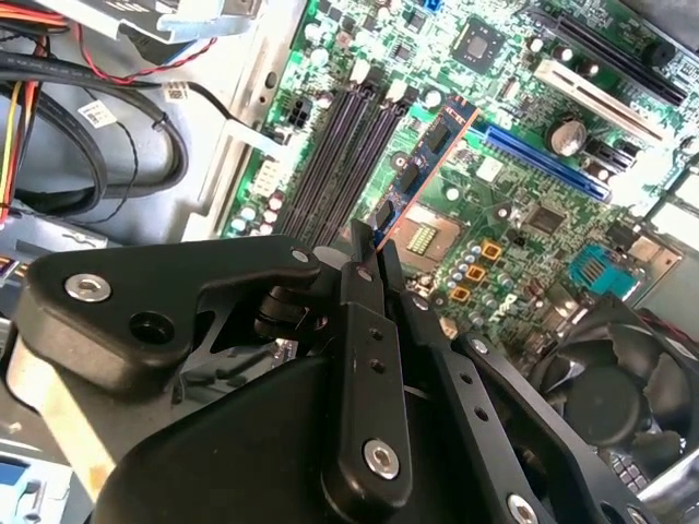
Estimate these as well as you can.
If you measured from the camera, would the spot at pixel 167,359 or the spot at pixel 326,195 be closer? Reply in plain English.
Of the spot at pixel 167,359 and the spot at pixel 326,195, the camera is closer to the spot at pixel 167,359.
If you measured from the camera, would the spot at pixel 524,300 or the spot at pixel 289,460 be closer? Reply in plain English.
Of the spot at pixel 524,300 and the spot at pixel 289,460, the camera is closer to the spot at pixel 289,460.
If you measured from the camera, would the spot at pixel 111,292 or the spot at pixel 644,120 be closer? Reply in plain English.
Of the spot at pixel 111,292 and the spot at pixel 644,120, the camera is closer to the spot at pixel 111,292.
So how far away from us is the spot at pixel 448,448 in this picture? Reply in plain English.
Along the camera's viewing axis, the spot at pixel 448,448 is 0.08 m out.
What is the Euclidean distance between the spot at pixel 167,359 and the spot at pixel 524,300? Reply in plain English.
The direct distance between the spot at pixel 167,359 and the spot at pixel 524,300 works out to 0.29 m.
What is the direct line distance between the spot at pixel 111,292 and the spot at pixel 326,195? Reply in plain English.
As the crow flies, the spot at pixel 111,292 to the spot at pixel 326,195 is 0.20 m.
